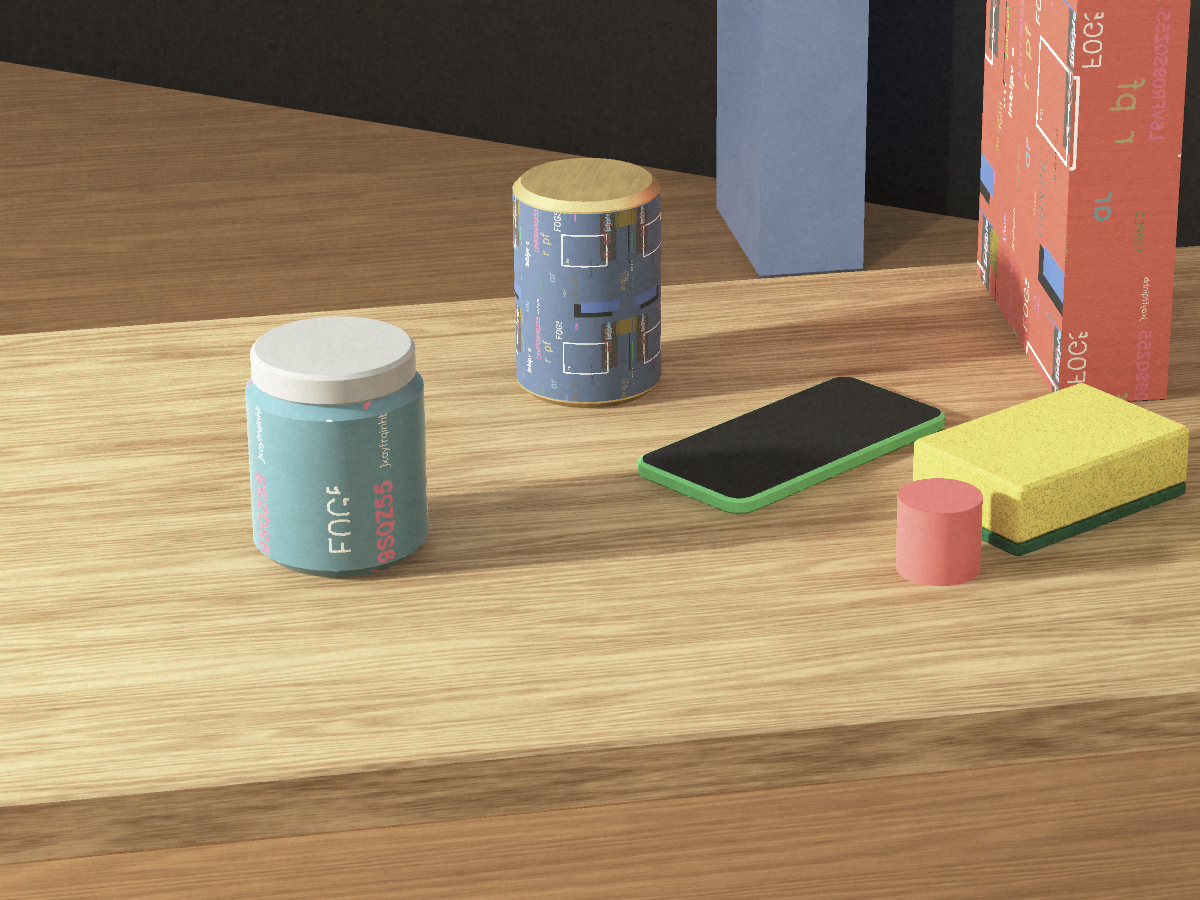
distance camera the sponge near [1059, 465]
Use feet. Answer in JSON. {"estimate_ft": 5.2}
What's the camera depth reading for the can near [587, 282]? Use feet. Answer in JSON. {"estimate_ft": 5.6}
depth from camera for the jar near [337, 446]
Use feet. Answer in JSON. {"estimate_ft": 5.0}
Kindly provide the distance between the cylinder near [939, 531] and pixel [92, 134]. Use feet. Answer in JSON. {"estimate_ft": 10.4}
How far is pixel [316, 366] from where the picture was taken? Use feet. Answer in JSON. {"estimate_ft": 5.0}
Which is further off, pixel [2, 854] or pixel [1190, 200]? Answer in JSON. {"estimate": "pixel [1190, 200]"}
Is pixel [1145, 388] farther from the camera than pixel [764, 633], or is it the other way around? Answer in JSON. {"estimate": "pixel [1145, 388]"}
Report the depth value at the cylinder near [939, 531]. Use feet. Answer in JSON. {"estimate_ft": 5.1}
